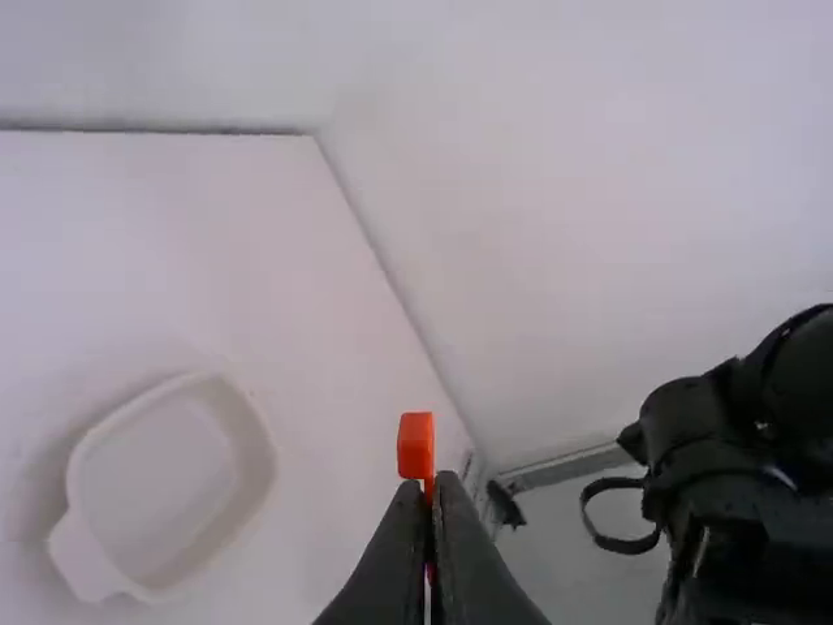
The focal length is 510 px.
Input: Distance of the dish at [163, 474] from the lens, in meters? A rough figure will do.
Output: The depth is 0.43 m.
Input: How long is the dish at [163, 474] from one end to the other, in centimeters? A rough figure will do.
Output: About 21 cm.
